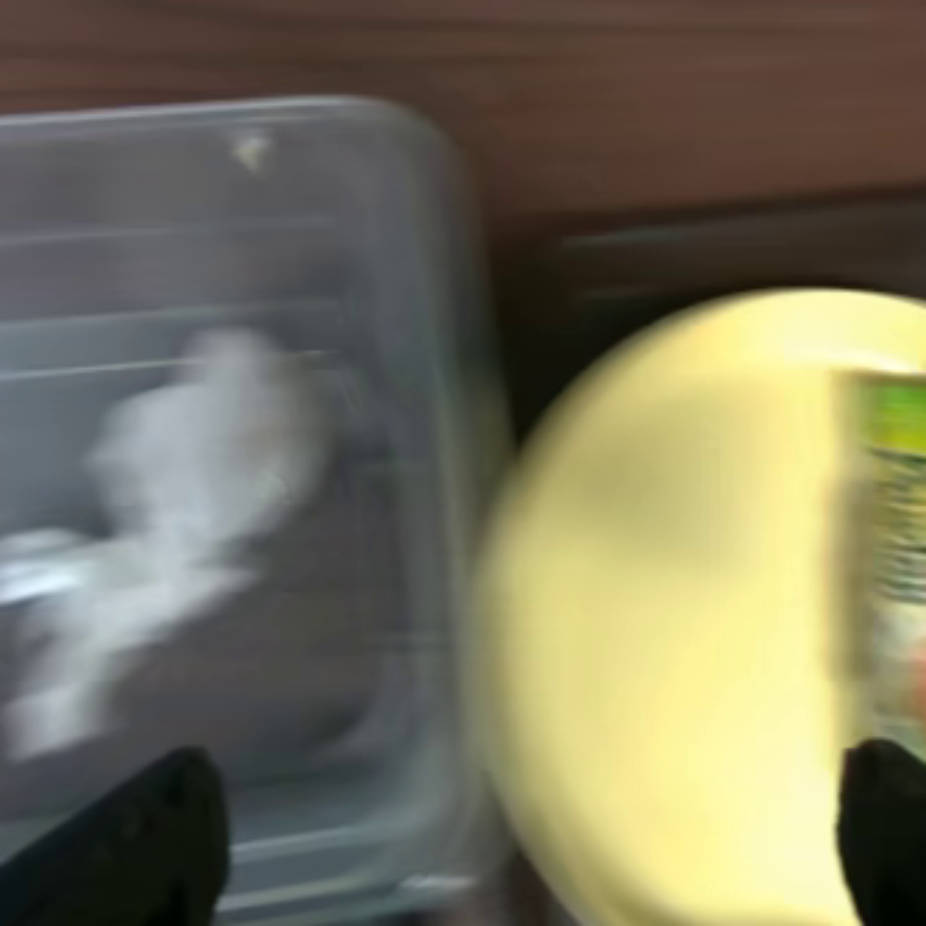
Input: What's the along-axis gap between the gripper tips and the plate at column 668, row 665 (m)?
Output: 0.119 m from the fingertips.
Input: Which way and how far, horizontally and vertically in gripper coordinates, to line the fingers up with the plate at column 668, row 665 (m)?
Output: Go 0.038 m to the right and 0.077 m down.
